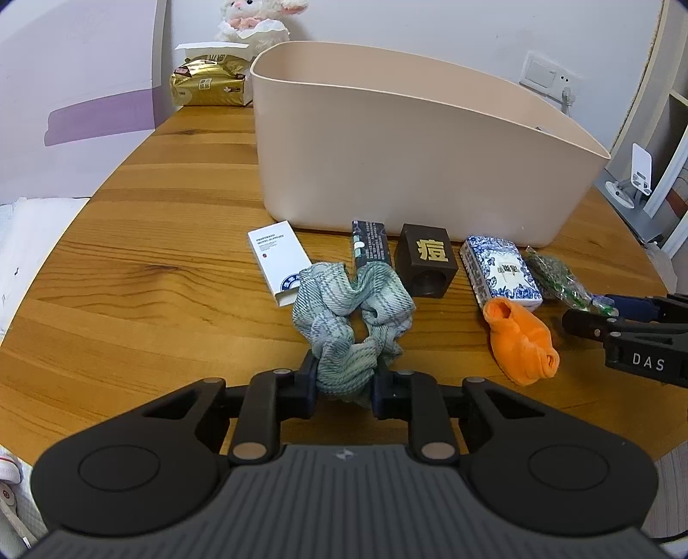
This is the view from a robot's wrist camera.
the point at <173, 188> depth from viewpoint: 27 cm
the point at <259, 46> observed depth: 42 cm
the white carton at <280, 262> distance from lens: 20 cm
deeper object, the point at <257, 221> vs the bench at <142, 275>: the point at <257, 221>
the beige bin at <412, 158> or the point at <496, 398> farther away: the beige bin at <412, 158>
